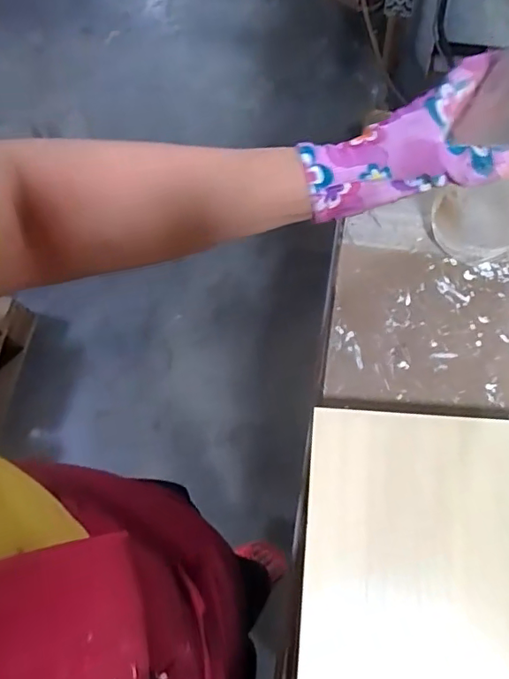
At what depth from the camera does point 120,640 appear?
0.711 feet

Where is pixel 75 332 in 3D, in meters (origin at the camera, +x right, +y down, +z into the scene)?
(-0.487, -0.022, 1.530)

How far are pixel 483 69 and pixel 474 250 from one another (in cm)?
13.6

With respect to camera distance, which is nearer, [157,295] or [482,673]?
[482,673]

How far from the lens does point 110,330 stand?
1.52m

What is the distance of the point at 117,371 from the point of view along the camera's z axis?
57.64 inches

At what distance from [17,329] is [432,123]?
1.32m

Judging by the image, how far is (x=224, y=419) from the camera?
134.0 cm

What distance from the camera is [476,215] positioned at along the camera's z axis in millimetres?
409

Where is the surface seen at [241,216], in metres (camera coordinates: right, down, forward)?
(-0.007, -0.082, 0.352)

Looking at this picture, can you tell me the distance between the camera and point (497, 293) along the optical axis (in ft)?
1.39

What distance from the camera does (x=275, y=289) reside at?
4.705 feet

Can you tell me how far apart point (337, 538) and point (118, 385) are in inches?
46.24

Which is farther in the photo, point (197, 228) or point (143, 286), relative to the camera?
point (143, 286)

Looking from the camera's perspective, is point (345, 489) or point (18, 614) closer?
point (18, 614)

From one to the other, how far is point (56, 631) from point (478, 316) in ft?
1.17

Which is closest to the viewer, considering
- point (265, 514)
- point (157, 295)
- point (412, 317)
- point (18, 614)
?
point (18, 614)

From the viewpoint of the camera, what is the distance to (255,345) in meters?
1.40

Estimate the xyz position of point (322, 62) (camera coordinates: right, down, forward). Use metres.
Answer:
(0.257, -1.025, 1.936)

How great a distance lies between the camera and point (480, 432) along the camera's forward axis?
1.126ft

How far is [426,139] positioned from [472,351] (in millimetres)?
169

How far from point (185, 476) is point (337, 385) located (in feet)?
3.21

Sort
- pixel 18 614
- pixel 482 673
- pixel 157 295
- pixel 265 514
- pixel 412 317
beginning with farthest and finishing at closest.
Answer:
pixel 157 295 → pixel 265 514 → pixel 412 317 → pixel 482 673 → pixel 18 614
